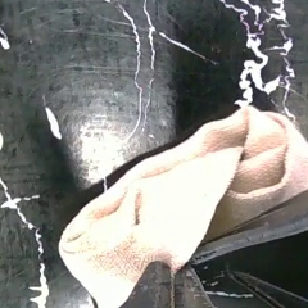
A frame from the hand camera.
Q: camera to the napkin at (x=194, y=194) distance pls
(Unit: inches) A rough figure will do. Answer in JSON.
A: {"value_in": 6}
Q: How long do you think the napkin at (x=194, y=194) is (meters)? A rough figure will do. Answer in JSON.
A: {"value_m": 0.09}
